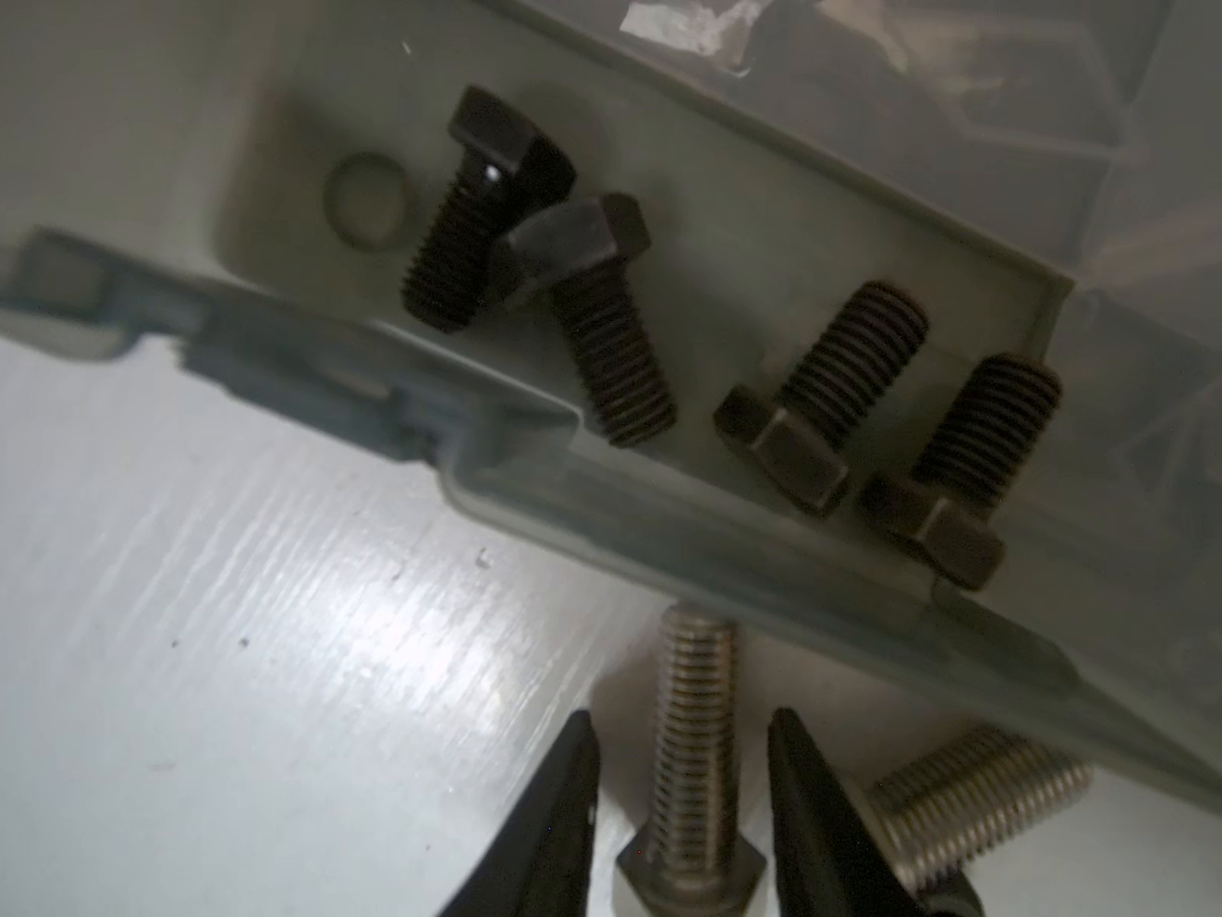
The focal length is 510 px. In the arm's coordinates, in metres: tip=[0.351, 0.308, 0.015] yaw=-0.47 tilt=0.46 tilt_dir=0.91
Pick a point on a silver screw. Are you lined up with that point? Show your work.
Silver screw: at (698, 755)
Spot straight below the gripper: (679, 746)
Error right in the picture ≈ 0.003 m
Error up in the picture ≈ 0.003 m
Picture right, in the arm's axes = (cos(yaw), sin(yaw)) = (cos(-0.47), sin(-0.47)) = (0.892, -0.453)
Picture up, in the arm's axes = (-sin(yaw), cos(yaw)) = (0.453, 0.892)
Move = error right · picture right + error up · picture up = 0.003 · (0.892, -0.453) + 0.003 · (0.453, 0.892) = (0.004, 0.001) m
New position = tip + move = (0.351, 0.308) + (0.004, 0.001) = (0.355, 0.309) m
Length of the move = √(0.004² + 0.001²) = 0.004 m
Lined up (within 0.02 m)? 0.004 < 0.02, so yes
